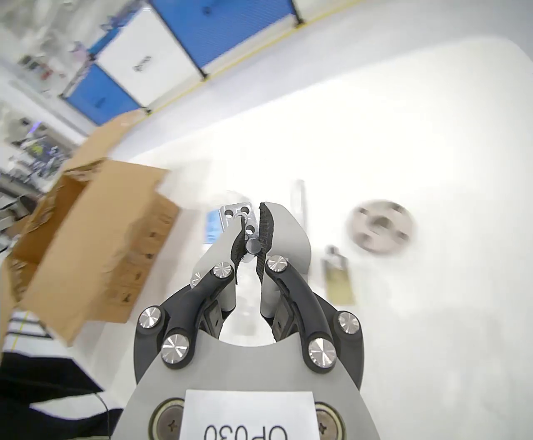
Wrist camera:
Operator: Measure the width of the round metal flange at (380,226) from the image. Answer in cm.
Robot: 5.8cm
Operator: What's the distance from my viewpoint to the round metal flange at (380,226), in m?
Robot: 0.200m
